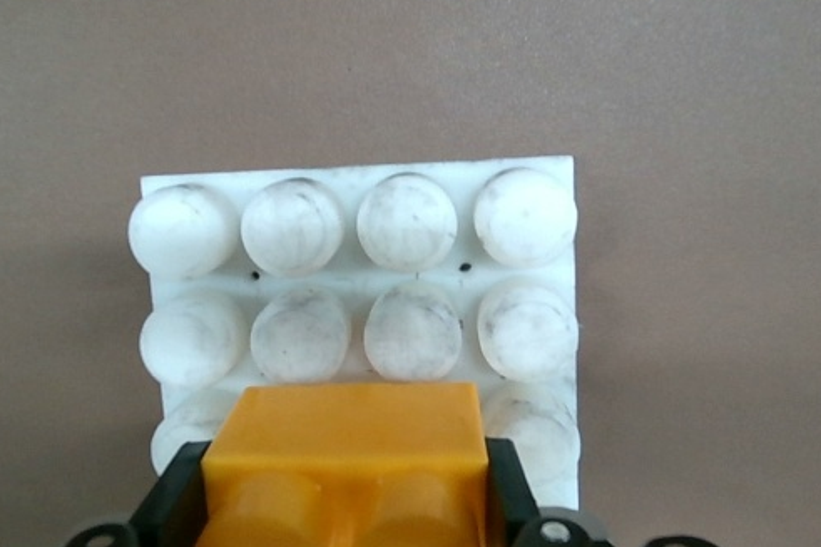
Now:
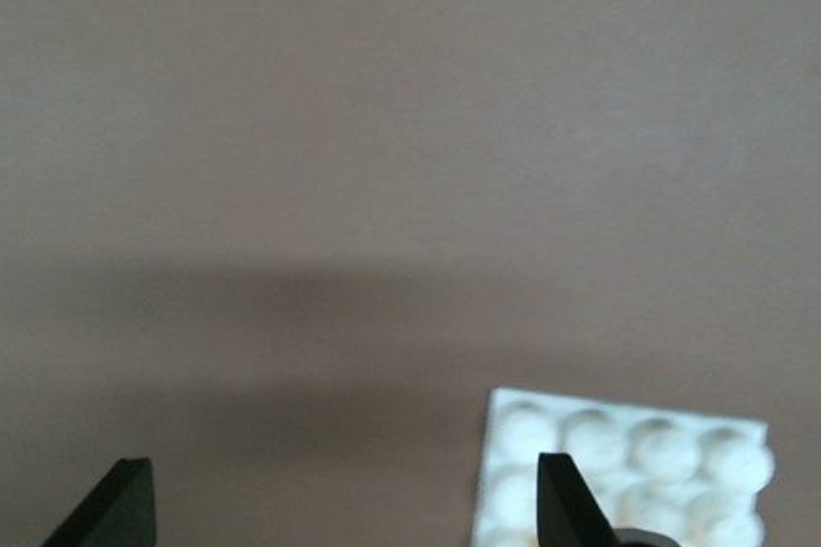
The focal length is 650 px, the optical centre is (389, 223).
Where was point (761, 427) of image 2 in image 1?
[565, 163]
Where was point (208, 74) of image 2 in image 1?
out of view
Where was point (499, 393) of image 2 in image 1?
[148, 182]
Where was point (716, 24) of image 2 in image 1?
out of view
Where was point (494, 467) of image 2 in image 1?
[164, 294]
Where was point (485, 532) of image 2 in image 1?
[174, 398]
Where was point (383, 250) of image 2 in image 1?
out of view
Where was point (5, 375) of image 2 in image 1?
out of view
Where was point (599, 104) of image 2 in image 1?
out of view
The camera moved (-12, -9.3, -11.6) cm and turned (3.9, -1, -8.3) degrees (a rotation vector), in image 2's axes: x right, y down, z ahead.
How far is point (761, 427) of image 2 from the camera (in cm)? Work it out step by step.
In image 1: (565, 163)
Lens distortion: small
Corrected for the turn = (565, 163) rotated by (-3.9, 1, 8.3) degrees = (580, 234)
Disparity in y = 234 - 427 = -193 px
Pixels from centre = 234 - 223 = 11 px
Depth = (focal length * move down - pixels from centre * move ahead) / disparity = (650 * (-9.3) - 11 * (-11.6)) / (-193) = (-6045 - (-127.6)) / (-193) = -5917.4 / (-193) = 30.7 cm
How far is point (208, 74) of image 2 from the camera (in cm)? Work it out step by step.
In image 1: out of view, so can't triangulate
Estimated depth: about 32.2 cm
